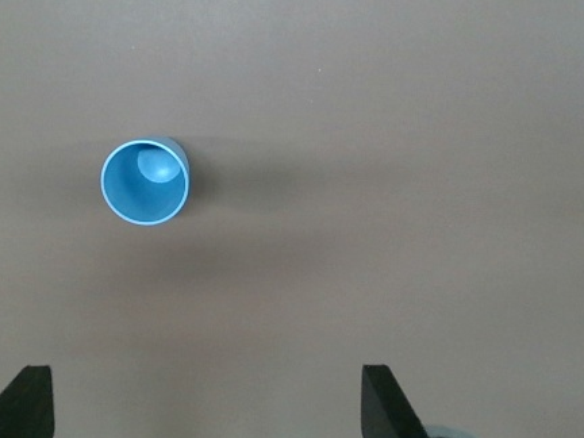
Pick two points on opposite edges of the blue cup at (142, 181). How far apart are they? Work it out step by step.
True size ~ 9.0 cm
Opposite edges: (102, 181), (188, 181)
Apparent size = 188 - 102 = 86 px
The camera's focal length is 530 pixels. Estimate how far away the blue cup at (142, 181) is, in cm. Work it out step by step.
Depth = focal length * true size / apparent size = 530 * 9.0 / 86 = 55.5 cm
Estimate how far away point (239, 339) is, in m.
0.632
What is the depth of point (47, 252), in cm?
59.6
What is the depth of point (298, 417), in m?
0.664
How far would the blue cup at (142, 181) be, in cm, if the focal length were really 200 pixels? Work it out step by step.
Depth = focal length * true size / apparent size = 200 * 9.0 / 86 = 20.9 cm
